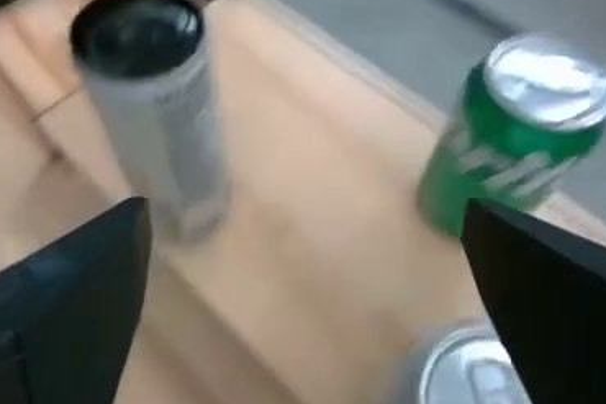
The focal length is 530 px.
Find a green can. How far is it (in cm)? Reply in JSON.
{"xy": [539, 95], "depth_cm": 23.3}
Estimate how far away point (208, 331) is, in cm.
34.0
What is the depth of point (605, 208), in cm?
128.9
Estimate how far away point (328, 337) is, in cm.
29.4
